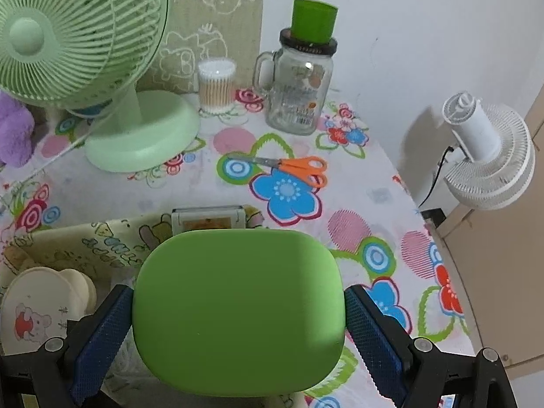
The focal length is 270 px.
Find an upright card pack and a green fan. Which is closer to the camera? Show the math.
Upright card pack: pixel (207, 219), depth ≈ 15.4 cm
Green fan: pixel (66, 15), depth ≈ 11.9 cm
Comparison: 11.9 < 15.4
Closer: green fan
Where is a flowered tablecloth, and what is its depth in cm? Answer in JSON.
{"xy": [373, 221], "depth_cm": 29.1}
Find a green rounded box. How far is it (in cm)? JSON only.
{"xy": [237, 308], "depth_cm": 10.1}
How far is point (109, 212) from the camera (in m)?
0.285
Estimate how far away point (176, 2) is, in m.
0.293
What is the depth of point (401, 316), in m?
0.226
